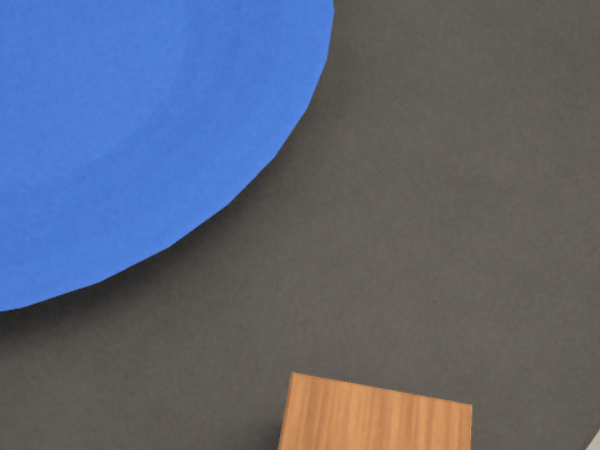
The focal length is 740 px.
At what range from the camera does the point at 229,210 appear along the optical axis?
0.252 m

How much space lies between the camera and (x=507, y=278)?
0.802 ft

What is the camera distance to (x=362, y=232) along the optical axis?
0.822 feet

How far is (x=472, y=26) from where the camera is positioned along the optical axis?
302 mm

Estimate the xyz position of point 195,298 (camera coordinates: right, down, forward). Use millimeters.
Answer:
(-34, 24, 235)

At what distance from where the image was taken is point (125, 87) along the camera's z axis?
27.2 cm

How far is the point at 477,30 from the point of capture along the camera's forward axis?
0.301m

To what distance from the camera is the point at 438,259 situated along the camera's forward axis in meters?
0.247

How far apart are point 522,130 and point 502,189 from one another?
28 millimetres

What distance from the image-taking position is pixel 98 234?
0.225 meters

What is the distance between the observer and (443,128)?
275mm

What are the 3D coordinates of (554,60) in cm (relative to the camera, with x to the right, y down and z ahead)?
(9.8, -6.4, 29.4)

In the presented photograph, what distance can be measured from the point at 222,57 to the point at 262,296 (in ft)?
0.314

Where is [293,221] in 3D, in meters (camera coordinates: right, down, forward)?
(-0.002, -0.001, 0.251)
